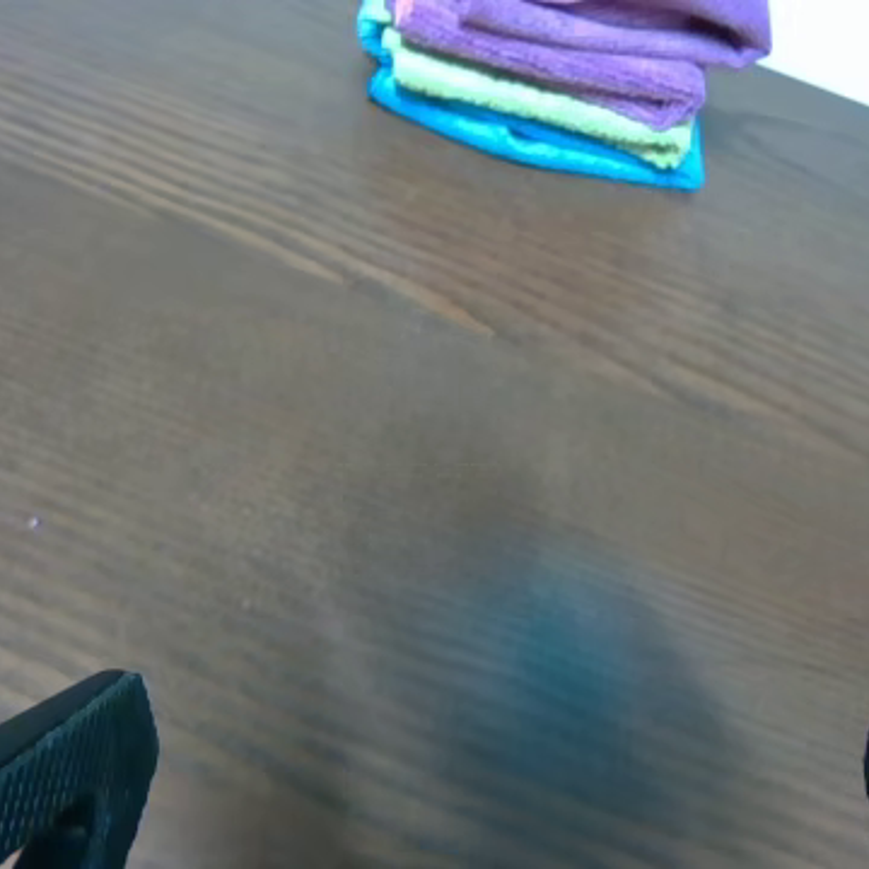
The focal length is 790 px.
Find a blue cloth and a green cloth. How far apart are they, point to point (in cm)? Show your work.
Blue cloth: at (522, 141), depth ≈ 37.9 cm
Green cloth: at (435, 76), depth ≈ 35.7 cm
Offset in the image plane ≈ 4.6 cm
Depth offset = 37.9 - 35.7 = 2.2 cm
Distance = √(offset in the image plane² + depth offset²) = √(4.6² + 2.2²) = 5.1 cm
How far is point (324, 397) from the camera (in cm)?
26.7
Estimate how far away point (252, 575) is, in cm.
22.2
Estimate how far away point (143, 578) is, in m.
0.214
